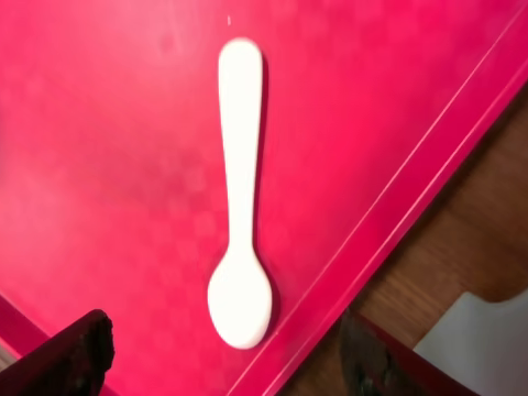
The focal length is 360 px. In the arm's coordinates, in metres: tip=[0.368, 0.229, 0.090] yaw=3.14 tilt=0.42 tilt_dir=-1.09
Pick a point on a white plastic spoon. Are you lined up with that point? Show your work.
White plastic spoon: pixel (241, 209)
Spot straight below the gripper: (261, 252)
Gap right in the image ≈ -0.010 m
Gap up in the image ≈ 0.023 m
Image right, in the arm's axes = (cos(yaw), sin(yaw)) = (cos(3.14), sin(3.14)) = (-1.000, 0.002)
Image up, in the arm's axes = (-sin(yaw), cos(yaw)) = (-0.002, -1.000)
Move = gap right · image right + gap up · image up = -0.010 · (-1.000, 0.002) + 0.023 · (-0.002, -1.000) = (0.010, -0.023) m
Goal = tip + move = (0.368, 0.229) + (0.010, -0.023) = (0.378, 0.206) m
Distance to move = √(0.010² + (-0.023)²) = 0.025 m
Lined up (within 0.02 m)? 0.025 ≥ 0.02, so no
